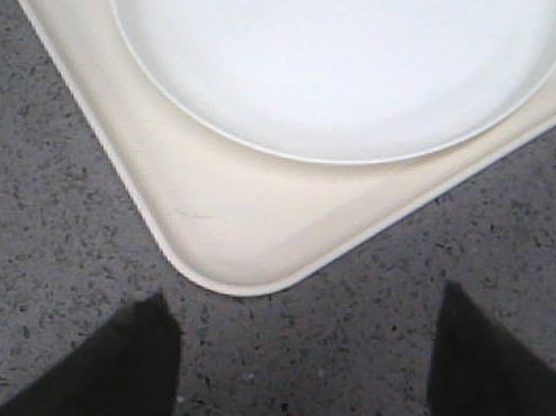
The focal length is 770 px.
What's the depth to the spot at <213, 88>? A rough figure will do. 30 centimeters.
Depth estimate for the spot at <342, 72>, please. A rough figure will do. 30 centimeters.
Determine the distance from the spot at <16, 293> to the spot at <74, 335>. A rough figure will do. 3 centimeters.
